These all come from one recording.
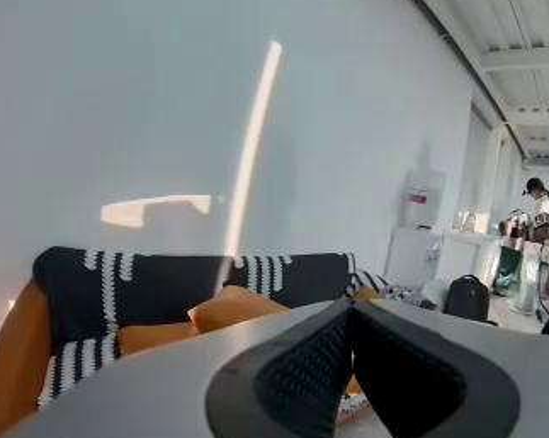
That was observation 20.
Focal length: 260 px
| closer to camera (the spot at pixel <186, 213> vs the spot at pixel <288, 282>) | the spot at pixel <186, 213> |
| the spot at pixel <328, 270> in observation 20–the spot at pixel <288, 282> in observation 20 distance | 0.28m |
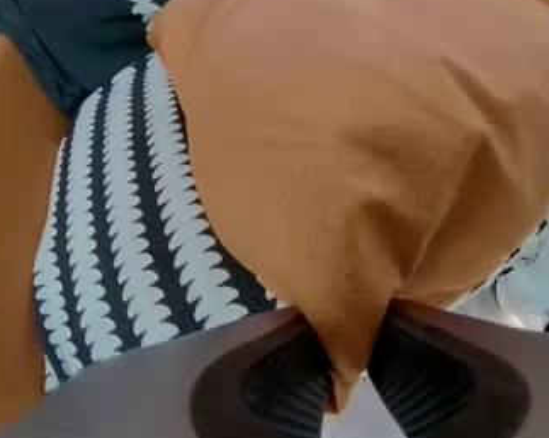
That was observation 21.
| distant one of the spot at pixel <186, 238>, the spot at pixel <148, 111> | the spot at pixel <148, 111> |
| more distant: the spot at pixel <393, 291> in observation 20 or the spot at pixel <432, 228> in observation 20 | the spot at pixel <432, 228> in observation 20 |
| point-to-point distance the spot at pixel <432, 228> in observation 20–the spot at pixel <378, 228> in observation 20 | 0.41m |
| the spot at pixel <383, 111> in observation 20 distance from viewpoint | 1.50m |
